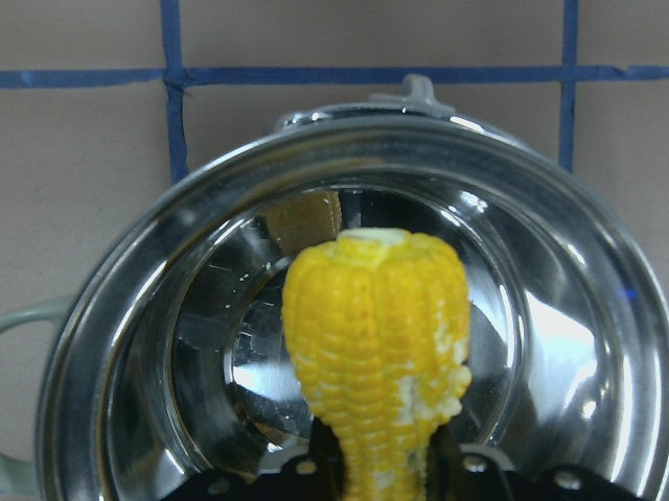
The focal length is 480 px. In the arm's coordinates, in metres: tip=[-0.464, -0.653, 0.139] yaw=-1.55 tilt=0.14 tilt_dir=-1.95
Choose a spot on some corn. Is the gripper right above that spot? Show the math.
Corn: pixel (374, 312)
Spot straight below the gripper: (374, 425)
Error right in the picture ~ -0.007 m
Error up in the picture ~ 0.047 m
Picture right, in the arm's axes = (cos(yaw), sin(yaw)) = (cos(-1.55), sin(-1.55)) = (0.021, -1.000)
Picture up, in the arm's axes = (-sin(yaw), cos(yaw)) = (1.000, 0.021)
Move = error right * picture right + error up * picture up = -0.007 * (0.021, -1.000) + 0.047 * (1.000, 0.021) = (0.047, 0.008) m
Goal = tip + move = (-0.464, -0.653) + (0.047, 0.008) = (-0.417, -0.645) m
Length of the move = sqrt(0.047**2 + 0.008**2) = 0.048 m
Lined up (within 0.02 m)? 0.048 >= 0.02, so no
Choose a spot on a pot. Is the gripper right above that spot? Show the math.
Pot: pixel (170, 383)
Spot straight below the gripper: (374, 425)
Error right in the picture ~ -0.083 m
Error up in the picture ~ -0.018 m, after correcting for the viewing angle (in raw pixels, the point is above the landing spot)
Picture right, in the arm's axes = (cos(yaw), sin(yaw)) = (cos(-1.55), sin(-1.55)) = (0.021, -1.000)
Picture up, in the arm's axes = (-sin(yaw), cos(yaw)) = (1.000, 0.021)
Move = error right * picture right + error up * picture up = -0.083 * (0.021, -1.000) + (-0.018) * (1.000, 0.021) = (-0.020, 0.083) m
Goal = tip + move = (-0.464, -0.653) + (-0.020, 0.083) = (-0.484, -0.570) m
Length of the move = sqrt((-0.020)**2 + 0.083**2) = 0.085 m
Lined up (within 0.02 m)? 0.085 >= 0.02, so no
